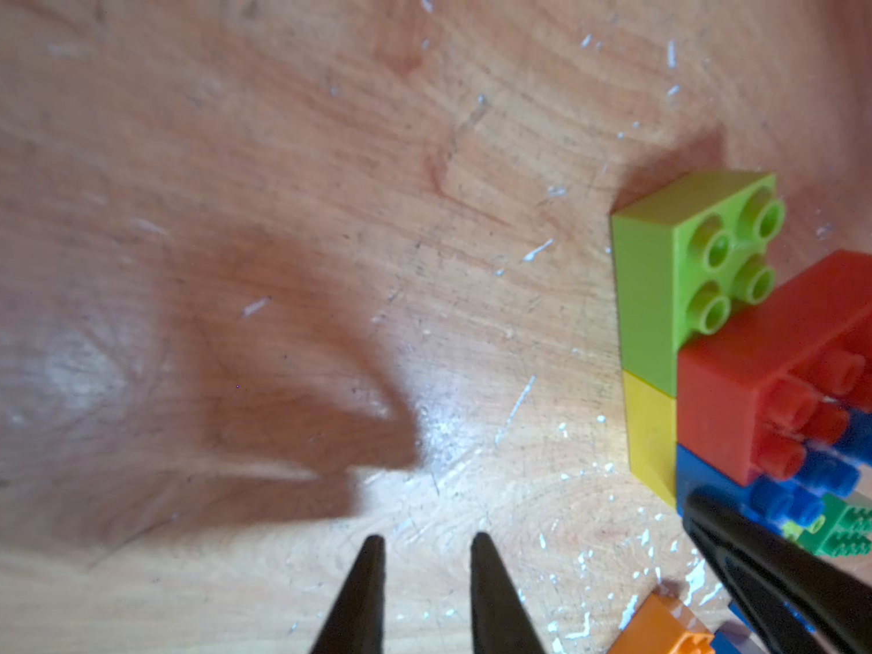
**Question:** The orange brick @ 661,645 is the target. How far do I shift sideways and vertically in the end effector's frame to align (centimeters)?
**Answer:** 10.9 centimeters to the right, 11.3 centimeters down

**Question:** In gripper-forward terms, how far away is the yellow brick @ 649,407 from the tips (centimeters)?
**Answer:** About 3.8 centimeters

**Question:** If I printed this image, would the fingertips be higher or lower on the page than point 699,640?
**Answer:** Higher

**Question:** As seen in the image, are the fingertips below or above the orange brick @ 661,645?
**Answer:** Above

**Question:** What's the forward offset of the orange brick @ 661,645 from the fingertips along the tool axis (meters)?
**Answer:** About 0.037 meters

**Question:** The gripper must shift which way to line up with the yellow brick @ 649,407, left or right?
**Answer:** Right

